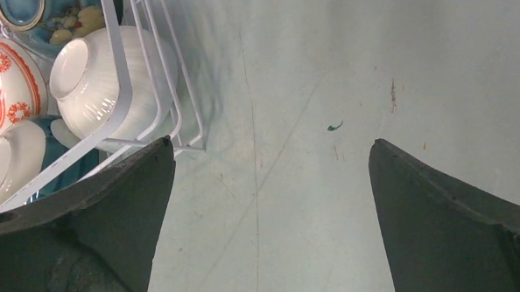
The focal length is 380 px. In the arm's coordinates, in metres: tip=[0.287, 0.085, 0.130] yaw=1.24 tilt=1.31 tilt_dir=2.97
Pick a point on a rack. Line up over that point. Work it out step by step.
Rack: pixel (108, 7)
Going straight down, the gripper lands at: (369, 187)
Offset right in the picture ≈ -0.145 m
Offset up in the picture ≈ 0.128 m
Picture right, in the arm's axes = (cos(yaw), sin(yaw)) = (cos(1.24), sin(1.24)) = (0.325, 0.946)
Picture up, in the arm's axes = (-sin(yaw), cos(yaw)) = (-0.946, 0.325)
Move = offset right * picture right + offset up * picture up = -0.145 * (0.325, 0.946) + 0.128 * (-0.946, 0.325) = (-0.168, -0.096) m
New position = tip + move = (0.287, 0.085) + (-0.168, -0.096) = (0.119, -0.011) m
Length of the move = sqrt((-0.168)^2 + (-0.096)^2) = 0.193 m
Lined up to begin with (within 0.02 m)? 0.193 >= 0.02, so no
